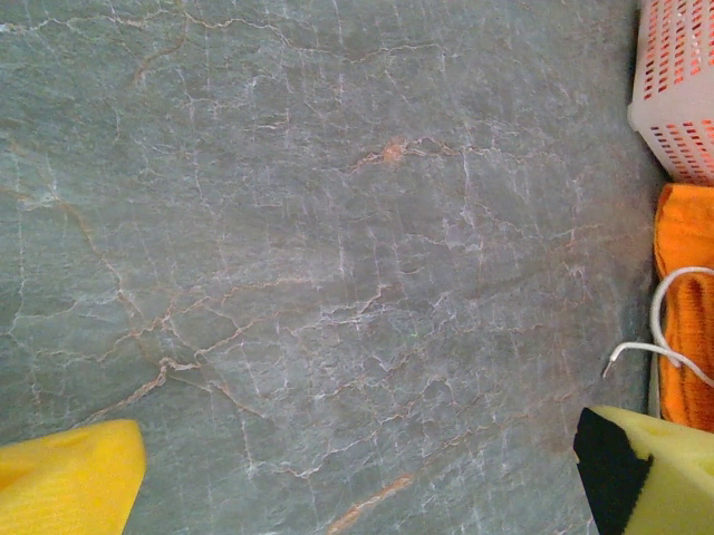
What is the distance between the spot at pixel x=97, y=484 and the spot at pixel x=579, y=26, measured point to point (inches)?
18.9
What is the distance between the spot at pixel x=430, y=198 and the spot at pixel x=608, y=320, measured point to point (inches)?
9.2
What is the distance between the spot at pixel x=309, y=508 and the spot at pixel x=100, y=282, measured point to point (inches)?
4.8
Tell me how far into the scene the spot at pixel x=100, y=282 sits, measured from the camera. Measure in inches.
5.7
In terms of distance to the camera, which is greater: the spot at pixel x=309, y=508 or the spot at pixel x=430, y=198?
spot at pixel x=430, y=198
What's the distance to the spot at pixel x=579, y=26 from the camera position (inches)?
15.5
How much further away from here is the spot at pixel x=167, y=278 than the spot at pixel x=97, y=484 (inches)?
3.0
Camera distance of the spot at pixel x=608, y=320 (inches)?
14.8
